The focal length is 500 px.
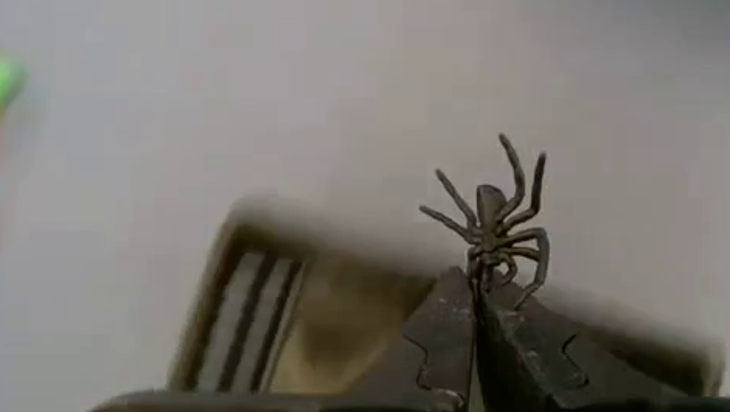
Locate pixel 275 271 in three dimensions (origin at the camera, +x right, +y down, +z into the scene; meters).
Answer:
(-0.035, 0.026, 0.206)

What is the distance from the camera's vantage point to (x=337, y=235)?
0.675 feet

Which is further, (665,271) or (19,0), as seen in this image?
(19,0)

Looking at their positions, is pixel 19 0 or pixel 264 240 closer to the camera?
pixel 264 240

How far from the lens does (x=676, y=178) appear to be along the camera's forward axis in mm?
195

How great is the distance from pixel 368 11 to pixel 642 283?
6.29 inches

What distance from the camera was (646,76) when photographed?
20.2cm

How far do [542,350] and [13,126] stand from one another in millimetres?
242

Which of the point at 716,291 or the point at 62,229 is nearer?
the point at 716,291

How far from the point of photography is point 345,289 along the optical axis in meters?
0.20

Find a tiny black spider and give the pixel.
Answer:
(493, 219)

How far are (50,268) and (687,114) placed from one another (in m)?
0.27

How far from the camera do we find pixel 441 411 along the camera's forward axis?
42 millimetres

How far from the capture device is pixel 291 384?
0.651ft

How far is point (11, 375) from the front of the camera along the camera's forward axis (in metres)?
0.21

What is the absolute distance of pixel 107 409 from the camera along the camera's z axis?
3.7 cm

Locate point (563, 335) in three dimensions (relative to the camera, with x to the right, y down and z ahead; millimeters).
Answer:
(29, 19, 71)

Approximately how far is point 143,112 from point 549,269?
181 millimetres
